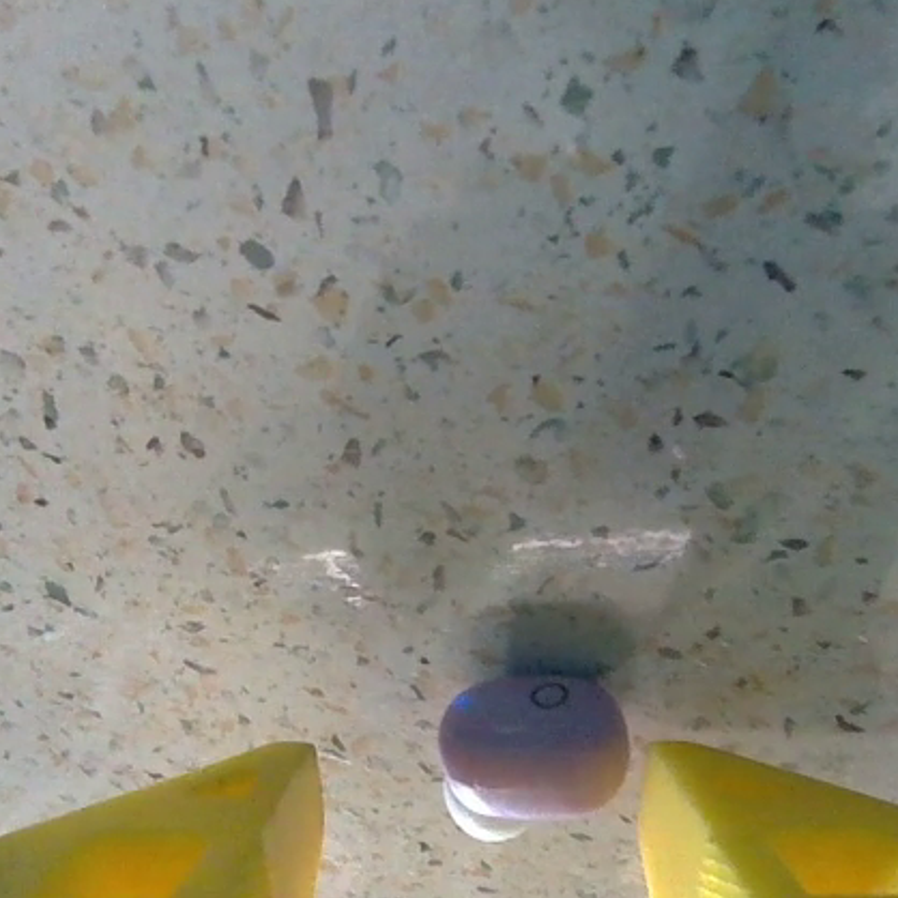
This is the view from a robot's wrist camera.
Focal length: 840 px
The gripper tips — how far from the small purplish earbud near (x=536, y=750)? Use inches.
0.4 in

